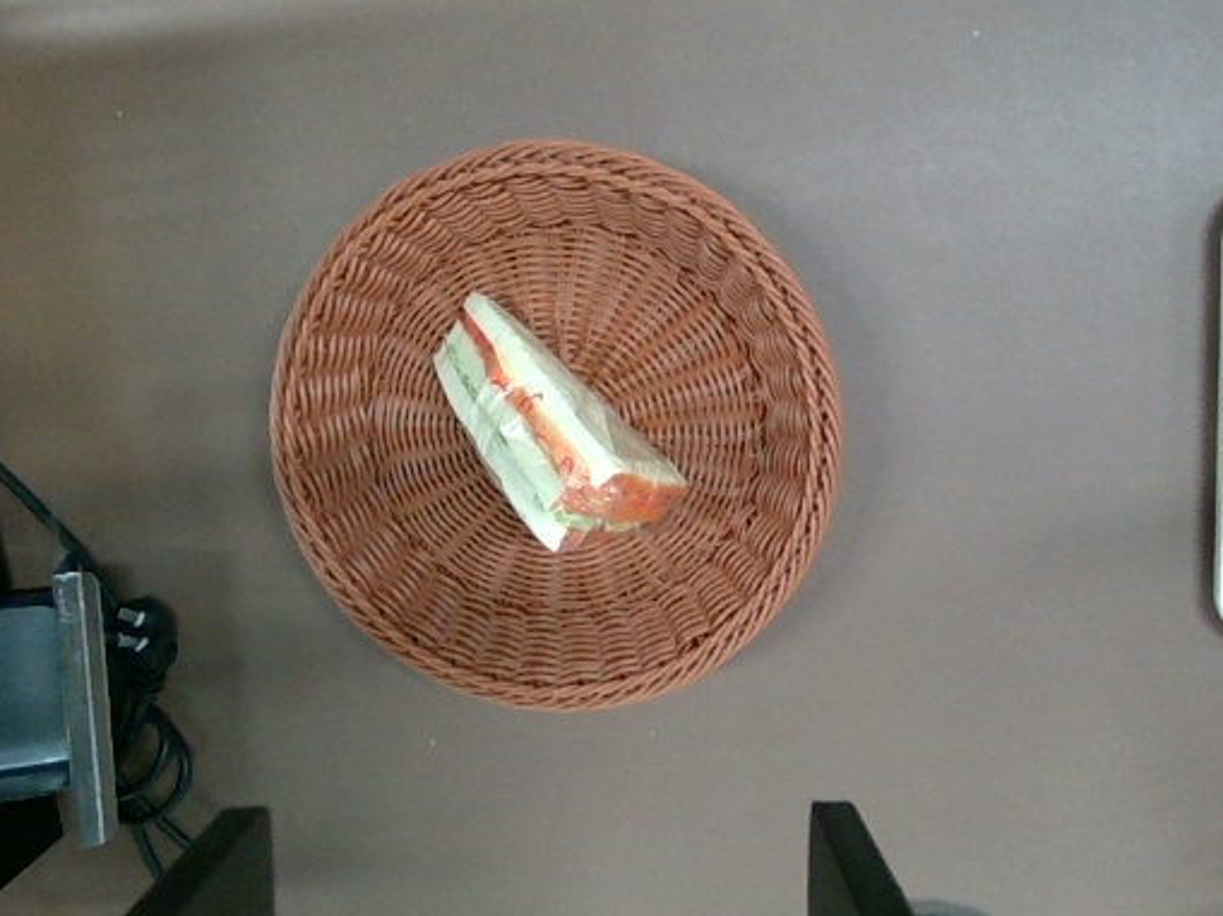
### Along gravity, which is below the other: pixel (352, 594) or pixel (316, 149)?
Pixel (316, 149)

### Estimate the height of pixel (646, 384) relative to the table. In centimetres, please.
1.6 centimetres

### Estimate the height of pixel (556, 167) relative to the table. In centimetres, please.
5.6 centimetres

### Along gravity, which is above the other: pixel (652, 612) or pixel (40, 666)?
Pixel (40, 666)

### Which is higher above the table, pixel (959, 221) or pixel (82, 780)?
Pixel (82, 780)

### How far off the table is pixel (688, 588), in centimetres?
2.0 centimetres

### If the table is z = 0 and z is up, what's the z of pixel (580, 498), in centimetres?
12.5 centimetres

